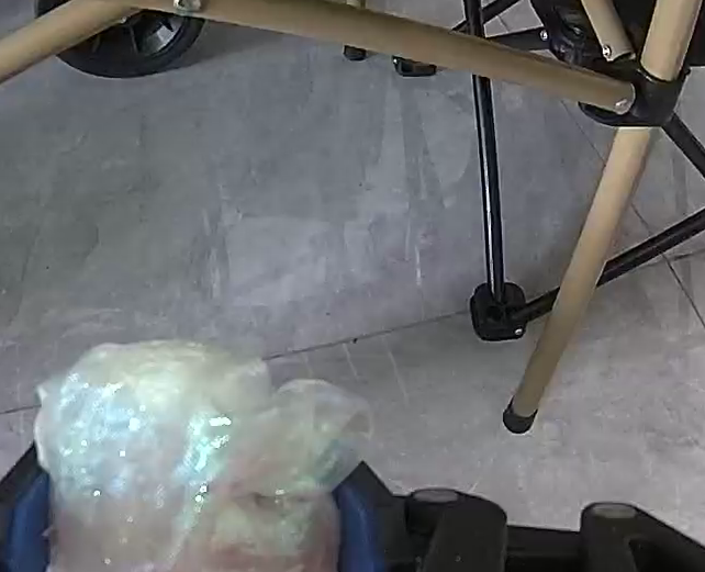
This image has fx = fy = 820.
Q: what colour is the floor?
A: the floor is grey.
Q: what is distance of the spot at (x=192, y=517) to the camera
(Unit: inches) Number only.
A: 4.2
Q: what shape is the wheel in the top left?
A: the wheel is round.
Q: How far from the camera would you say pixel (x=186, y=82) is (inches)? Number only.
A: 30.6
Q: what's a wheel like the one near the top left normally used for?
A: it lets whatever it's attached to roll along the ground.
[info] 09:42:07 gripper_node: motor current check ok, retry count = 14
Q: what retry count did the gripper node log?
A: 14 retries
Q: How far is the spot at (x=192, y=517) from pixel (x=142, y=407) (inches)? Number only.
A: 0.7
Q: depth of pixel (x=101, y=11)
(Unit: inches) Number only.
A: 9.5
